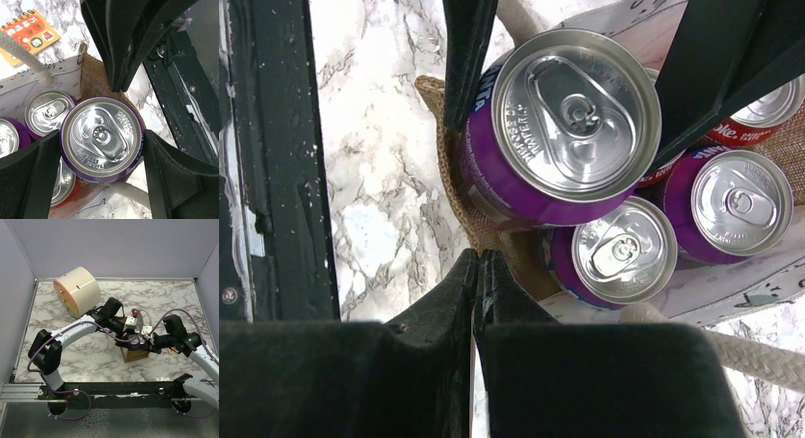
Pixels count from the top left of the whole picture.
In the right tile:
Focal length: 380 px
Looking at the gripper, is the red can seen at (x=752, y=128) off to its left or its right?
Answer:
right
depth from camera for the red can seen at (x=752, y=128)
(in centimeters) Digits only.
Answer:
19.6
